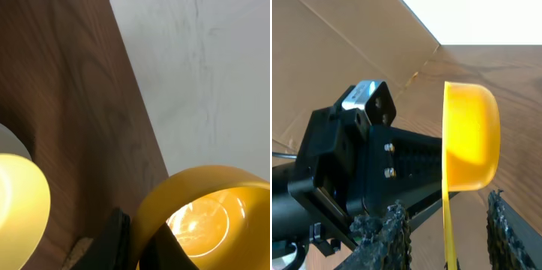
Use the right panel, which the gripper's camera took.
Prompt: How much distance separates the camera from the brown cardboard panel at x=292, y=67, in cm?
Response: 77.8 centimeters.

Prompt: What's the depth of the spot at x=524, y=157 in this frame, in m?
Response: 0.383 meters.

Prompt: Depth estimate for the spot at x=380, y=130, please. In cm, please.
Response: 16.7 centimeters.

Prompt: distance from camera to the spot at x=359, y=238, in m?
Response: 0.146 meters.

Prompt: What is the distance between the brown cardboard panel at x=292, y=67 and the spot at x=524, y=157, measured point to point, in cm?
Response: 70.5 centimeters.

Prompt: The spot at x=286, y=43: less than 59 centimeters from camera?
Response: No.

